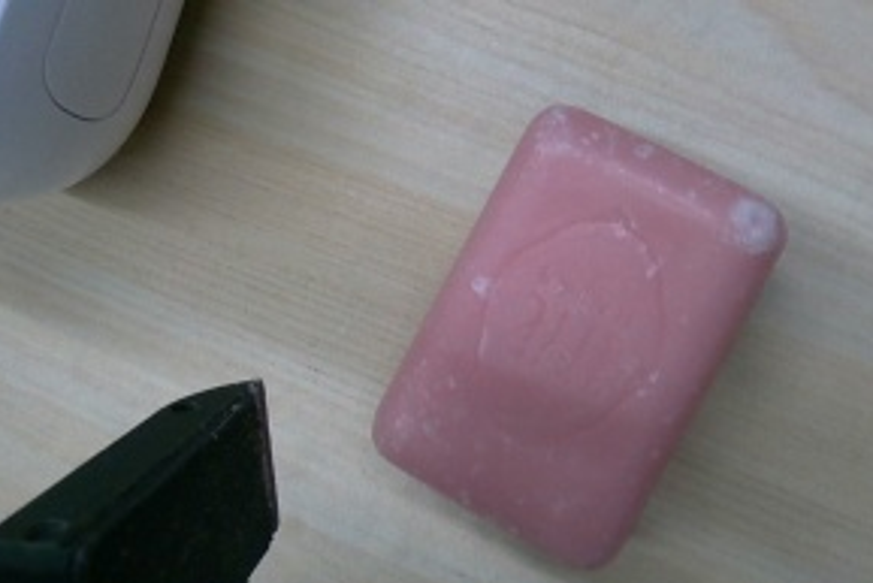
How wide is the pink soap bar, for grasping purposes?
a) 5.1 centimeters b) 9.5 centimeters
a

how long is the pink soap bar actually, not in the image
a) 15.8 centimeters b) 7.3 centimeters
b

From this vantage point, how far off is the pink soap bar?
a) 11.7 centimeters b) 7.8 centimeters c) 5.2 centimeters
a

